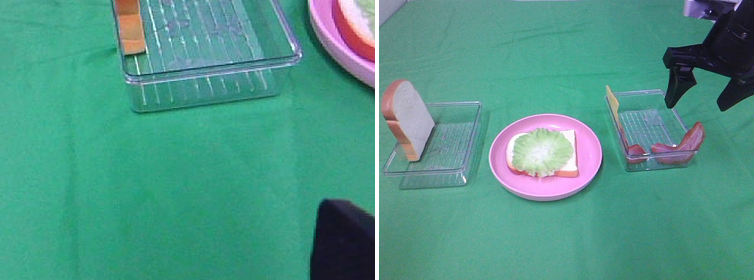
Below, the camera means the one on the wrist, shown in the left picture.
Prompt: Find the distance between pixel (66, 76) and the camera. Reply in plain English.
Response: Its depth is about 46.3 cm.

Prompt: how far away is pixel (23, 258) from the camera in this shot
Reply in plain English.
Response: 37.2 cm from the camera.

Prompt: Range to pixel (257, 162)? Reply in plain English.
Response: Looks like 42.5 cm.

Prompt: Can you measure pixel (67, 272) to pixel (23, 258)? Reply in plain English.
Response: Straight line: 3.2 cm.

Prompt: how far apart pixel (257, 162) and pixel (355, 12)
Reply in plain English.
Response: It comes to 16.2 cm.

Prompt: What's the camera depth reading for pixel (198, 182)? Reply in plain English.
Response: The depth is 41.2 cm.

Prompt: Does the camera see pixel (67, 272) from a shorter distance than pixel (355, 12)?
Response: Yes

